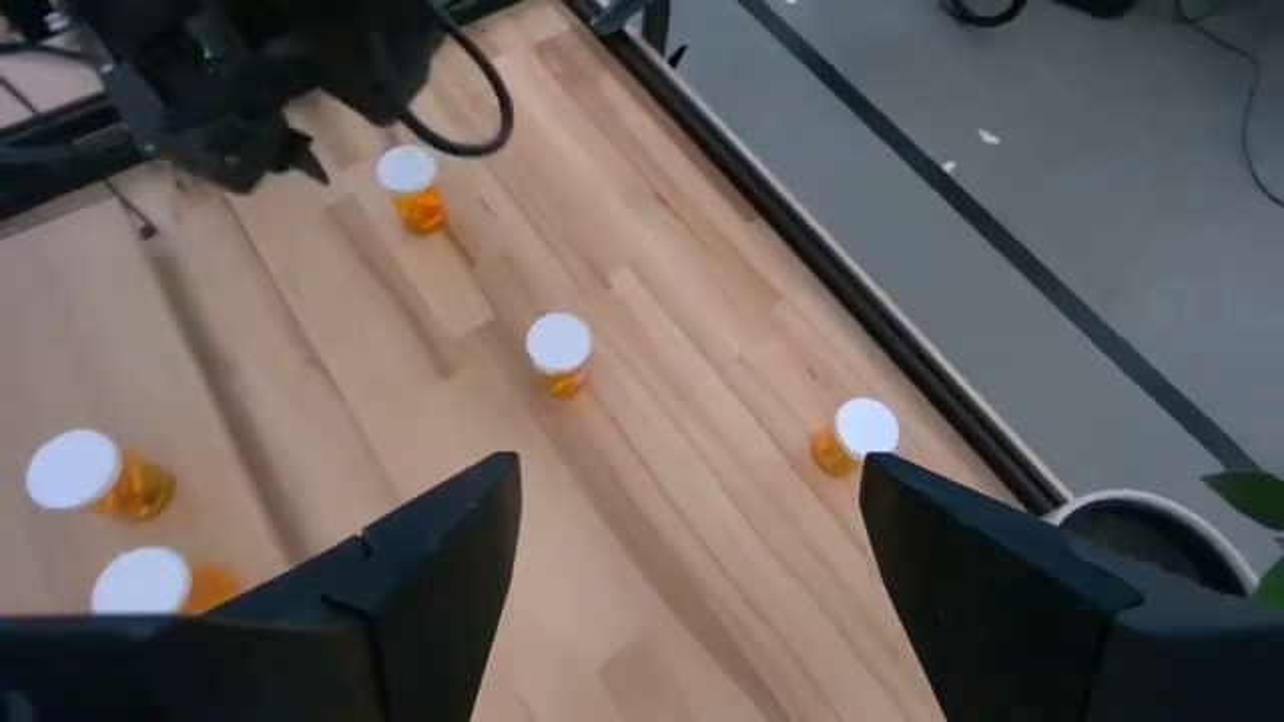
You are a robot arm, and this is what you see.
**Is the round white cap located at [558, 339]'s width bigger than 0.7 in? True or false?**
True.

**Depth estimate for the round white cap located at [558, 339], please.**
18.3 in.

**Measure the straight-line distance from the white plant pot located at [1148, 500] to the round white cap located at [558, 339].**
14.8 in.

